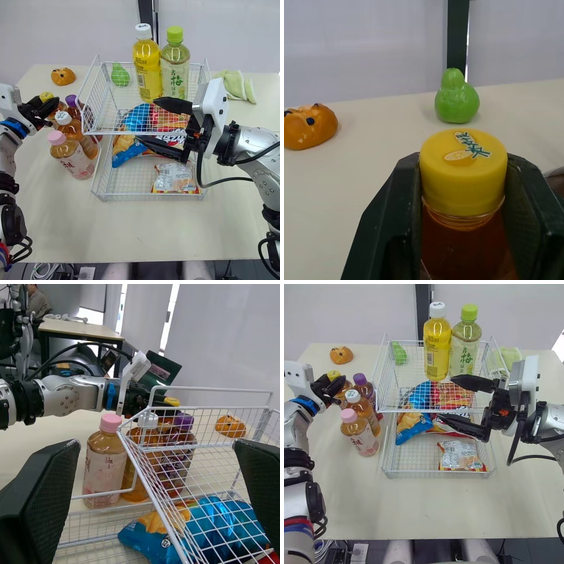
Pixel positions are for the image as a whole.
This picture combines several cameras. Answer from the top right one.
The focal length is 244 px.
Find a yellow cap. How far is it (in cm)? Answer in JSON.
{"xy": [463, 168], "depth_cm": 7.7}
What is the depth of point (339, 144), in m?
0.353
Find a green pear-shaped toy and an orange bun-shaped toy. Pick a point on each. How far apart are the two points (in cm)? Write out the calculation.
Green pear-shaped toy: pixel (456, 97), depth: about 38.3 cm
Orange bun-shaped toy: pixel (306, 125), depth: about 33.2 cm
Difference across the image: about 21.5 cm
Depth difference = 38.3 - 33.2 = 5.1 cm
Straight-line distance = sqrt(difference across the image^2 + depth difference^2) = sqrt(21.5^2 + 5.1^2) = 22.1 cm
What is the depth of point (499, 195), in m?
0.081
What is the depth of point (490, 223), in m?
0.083
